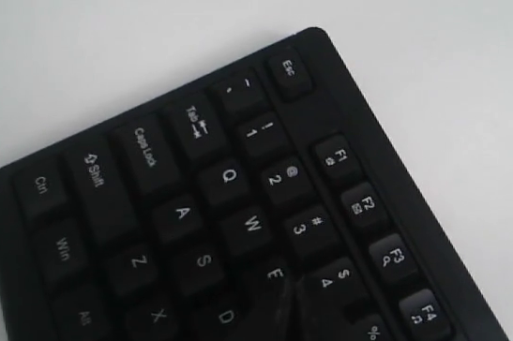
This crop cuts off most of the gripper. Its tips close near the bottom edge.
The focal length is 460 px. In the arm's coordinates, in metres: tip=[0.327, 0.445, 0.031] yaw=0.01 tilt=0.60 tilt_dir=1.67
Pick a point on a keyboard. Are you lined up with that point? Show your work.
Keyboard: pixel (144, 229)
Where the gripper would land if lowered straight down: (294, 334)
Offset right in the image ≈ -0.051 m
Offset up in the image ≈ 0.033 m
Image right, in the arm's axes = (cos(yaw), sin(yaw)) = (cos(0.01), sin(0.01)) = (1.000, 0.010)
Image up, in the arm's axes = (-sin(yaw), cos(yaw)) = (-0.010, 1.000)
Move = offset right · image right + offset up · image up = -0.051 · (1.000, 0.010) + 0.033 · (-0.010, 1.000) = (-0.051, 0.032) m
Target = tip + move = (0.327, 0.445) + (-0.051, 0.032) = (0.276, 0.477) m
Distance to move = √((-0.051)² + 0.032²) = 0.060 m
Lined up (within 0.02 m)? 0.060 ≥ 0.02, so no
